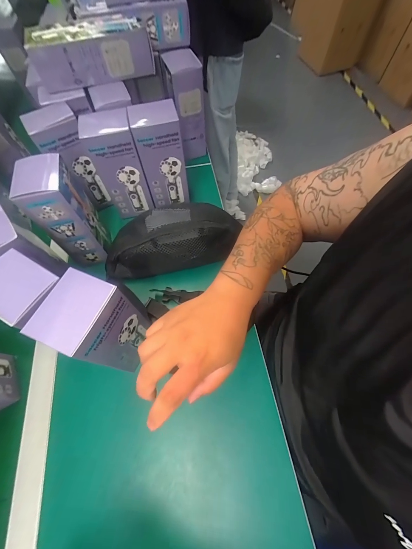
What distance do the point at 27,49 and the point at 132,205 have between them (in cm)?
27.9

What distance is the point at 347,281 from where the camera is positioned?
0.840 feet

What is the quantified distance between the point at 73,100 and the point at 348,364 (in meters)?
0.58

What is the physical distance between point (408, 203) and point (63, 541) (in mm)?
550

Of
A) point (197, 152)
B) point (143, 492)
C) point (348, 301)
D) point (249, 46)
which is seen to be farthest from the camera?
point (249, 46)

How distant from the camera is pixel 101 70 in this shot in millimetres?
414

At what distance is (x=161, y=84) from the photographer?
0.52m

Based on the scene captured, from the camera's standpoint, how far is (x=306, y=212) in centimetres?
34.9

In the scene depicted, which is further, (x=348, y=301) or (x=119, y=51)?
(x=119, y=51)

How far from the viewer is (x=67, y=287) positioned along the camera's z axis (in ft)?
0.82

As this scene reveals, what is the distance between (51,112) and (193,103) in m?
0.27

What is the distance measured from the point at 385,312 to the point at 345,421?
0.390 feet

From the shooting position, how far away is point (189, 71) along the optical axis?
0.46 m

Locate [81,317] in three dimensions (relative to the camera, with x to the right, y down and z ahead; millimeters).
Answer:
(-126, 44, 239)

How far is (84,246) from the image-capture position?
17.03 inches

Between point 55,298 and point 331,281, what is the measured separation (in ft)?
1.00

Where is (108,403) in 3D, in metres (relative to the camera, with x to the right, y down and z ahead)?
(-0.169, 0.224, 0.411)

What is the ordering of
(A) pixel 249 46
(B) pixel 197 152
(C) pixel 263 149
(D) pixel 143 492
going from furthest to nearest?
(C) pixel 263 149
(A) pixel 249 46
(B) pixel 197 152
(D) pixel 143 492

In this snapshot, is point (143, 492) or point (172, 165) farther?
point (172, 165)

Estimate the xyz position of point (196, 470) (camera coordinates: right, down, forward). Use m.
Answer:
(-0.014, 0.280, 0.339)

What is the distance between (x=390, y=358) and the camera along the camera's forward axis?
0.21m

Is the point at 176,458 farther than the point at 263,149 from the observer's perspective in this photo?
No

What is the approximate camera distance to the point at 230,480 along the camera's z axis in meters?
0.34
